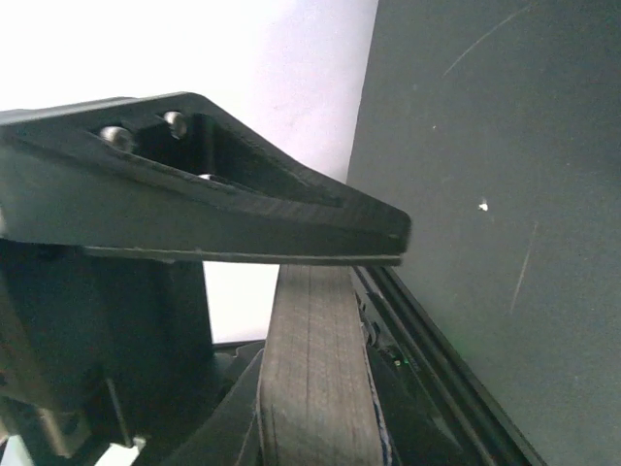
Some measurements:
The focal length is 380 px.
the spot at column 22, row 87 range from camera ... 16.8 inches
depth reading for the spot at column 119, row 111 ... 3.5 inches
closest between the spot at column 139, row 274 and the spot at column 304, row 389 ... the spot at column 304, row 389
